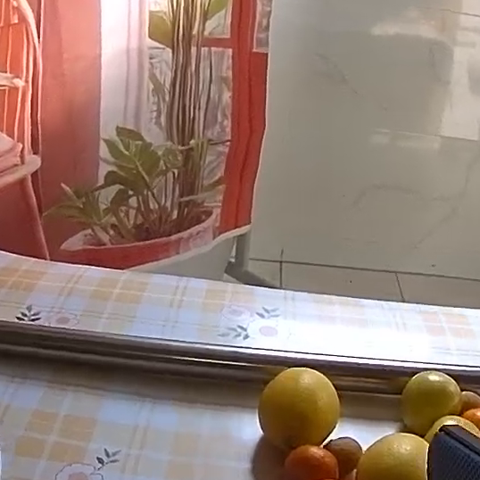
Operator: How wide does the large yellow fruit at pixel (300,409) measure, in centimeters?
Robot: It's about 5.6 cm across.
